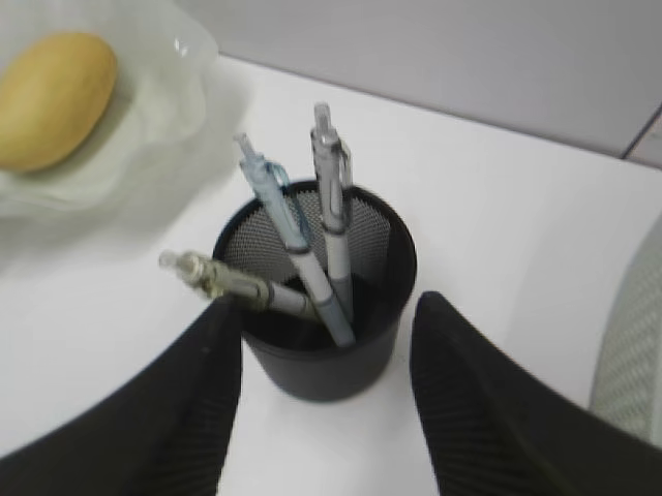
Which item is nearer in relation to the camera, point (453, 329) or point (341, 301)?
point (453, 329)

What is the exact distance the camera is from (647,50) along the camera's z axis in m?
0.282

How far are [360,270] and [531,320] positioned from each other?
0.095 meters

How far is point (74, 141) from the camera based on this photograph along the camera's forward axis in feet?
1.156

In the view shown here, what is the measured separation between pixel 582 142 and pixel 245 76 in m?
0.256

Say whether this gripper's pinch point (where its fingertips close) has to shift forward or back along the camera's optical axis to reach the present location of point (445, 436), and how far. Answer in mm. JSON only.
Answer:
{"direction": "back", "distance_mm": 24}

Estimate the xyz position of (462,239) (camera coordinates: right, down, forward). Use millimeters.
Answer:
(76, 6, 298)

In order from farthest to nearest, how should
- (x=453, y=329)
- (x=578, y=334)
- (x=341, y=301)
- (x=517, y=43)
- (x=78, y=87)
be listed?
(x=78, y=87) → (x=517, y=43) → (x=578, y=334) → (x=341, y=301) → (x=453, y=329)

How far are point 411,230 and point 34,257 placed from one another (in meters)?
0.226

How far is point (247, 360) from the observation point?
27.1 cm

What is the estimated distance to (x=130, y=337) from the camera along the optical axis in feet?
0.917

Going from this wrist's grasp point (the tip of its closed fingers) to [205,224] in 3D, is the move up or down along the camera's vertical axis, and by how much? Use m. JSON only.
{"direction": "up", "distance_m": 0.028}

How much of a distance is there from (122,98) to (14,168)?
9.8cm

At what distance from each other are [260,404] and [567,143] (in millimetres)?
270

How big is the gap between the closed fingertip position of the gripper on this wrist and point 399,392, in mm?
154

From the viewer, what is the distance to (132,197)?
322 millimetres

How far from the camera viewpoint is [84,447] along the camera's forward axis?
65mm

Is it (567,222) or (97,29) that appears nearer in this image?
(567,222)

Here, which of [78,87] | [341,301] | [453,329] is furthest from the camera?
[78,87]

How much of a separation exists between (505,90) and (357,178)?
0.116 meters

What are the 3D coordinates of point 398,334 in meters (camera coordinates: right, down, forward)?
(0.036, 0.057, 0.275)

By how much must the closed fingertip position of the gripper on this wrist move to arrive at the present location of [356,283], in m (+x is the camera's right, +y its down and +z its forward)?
(0.014, 0.005, 0.162)

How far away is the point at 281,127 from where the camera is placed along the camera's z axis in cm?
37.5

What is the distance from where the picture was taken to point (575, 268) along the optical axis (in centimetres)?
29.0

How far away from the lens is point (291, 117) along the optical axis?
0.379 metres

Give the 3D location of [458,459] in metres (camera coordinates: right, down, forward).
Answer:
(0.022, 0.040, 0.089)

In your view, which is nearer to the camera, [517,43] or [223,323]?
[223,323]
